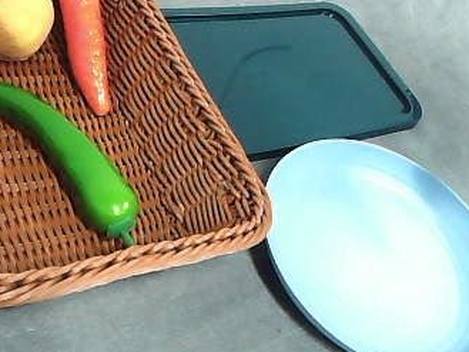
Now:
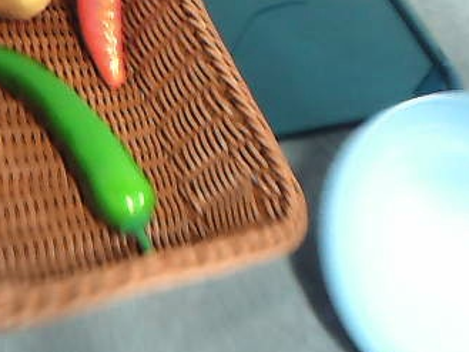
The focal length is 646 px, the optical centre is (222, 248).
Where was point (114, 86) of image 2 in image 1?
[101, 114]
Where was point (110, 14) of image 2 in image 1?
[96, 53]
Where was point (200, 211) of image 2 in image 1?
[180, 218]
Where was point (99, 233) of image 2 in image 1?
[89, 237]
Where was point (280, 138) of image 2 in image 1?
[254, 155]
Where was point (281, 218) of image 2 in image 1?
[250, 217]
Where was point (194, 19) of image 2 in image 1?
[170, 53]
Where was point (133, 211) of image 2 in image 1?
[118, 215]
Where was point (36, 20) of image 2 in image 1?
[31, 61]
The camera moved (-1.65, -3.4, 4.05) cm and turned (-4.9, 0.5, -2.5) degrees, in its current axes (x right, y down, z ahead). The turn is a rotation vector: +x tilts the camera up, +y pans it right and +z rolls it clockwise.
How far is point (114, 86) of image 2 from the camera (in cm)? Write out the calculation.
Match in image 1: (101, 114)
Lens distortion: small
Without the rotation = (101, 114) rotated by (4.9, -0.5, 2.5) degrees = (100, 49)
Shift in y = 49 - 86 = -37 px
Pixels from centre = 49 - 248 = -199 px
Depth = (focal length · move down - pixels from centre · move ahead) / shift = (646 · (-3.4) - (-199) · 4.05) / (-37) = (-2196.4 - (-805.95)) / (-37) = -1390.45 / (-37) = 37.6 cm
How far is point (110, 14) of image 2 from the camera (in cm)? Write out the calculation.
Match in image 1: (96, 53)
Lens distortion: small
Without the rotation = (96, 53) rotated by (4.9, -0.5, 2.5) degrees = (96, -15)
Shift in y = -15 - 14 = -29 px
Pixels from centre = -15 - 248 = -263 px
Depth = (focal length · move down - pixels from centre · move ahead) / shift = (646 · (-3.4) - (-263) · 4.05) / (-29) = (-2196.4 - (-1065.15)) / (-29) = -1131.25 / (-29) = 39.0 cm
